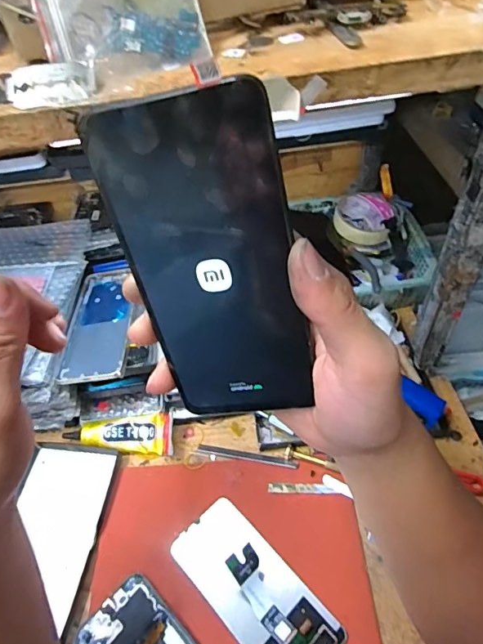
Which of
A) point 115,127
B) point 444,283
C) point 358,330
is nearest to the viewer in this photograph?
point 115,127

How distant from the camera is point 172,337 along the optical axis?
0.733 feet

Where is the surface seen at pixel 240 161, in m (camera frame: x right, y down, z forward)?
(0.000, -0.061, 0.171)

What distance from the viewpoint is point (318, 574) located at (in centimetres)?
43.1

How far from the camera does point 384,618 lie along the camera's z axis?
40.7 centimetres

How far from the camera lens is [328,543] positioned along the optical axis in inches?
17.52

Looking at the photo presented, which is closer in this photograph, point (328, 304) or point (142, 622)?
point (328, 304)

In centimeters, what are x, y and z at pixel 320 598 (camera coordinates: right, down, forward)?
(7.0, 24.4, 42.0)

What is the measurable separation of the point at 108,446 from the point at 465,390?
53.4 centimetres

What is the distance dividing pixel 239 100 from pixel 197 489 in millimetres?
411

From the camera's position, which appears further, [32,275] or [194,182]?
[32,275]

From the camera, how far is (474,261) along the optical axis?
43.4 centimetres

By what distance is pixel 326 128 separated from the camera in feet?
1.68

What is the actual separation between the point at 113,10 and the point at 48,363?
0.34 meters

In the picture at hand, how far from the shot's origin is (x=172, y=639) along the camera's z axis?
1.306 feet

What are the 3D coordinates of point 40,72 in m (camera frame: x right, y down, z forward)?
(-0.100, -0.124, 0.220)

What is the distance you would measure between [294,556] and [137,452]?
0.20 metres

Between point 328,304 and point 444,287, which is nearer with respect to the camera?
point 328,304

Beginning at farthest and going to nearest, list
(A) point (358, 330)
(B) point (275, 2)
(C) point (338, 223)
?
1. (C) point (338, 223)
2. (B) point (275, 2)
3. (A) point (358, 330)

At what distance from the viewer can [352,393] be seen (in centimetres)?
20.2

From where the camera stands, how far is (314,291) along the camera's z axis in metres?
0.18

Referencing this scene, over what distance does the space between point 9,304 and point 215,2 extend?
19.6 cm

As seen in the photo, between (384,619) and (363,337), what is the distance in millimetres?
335
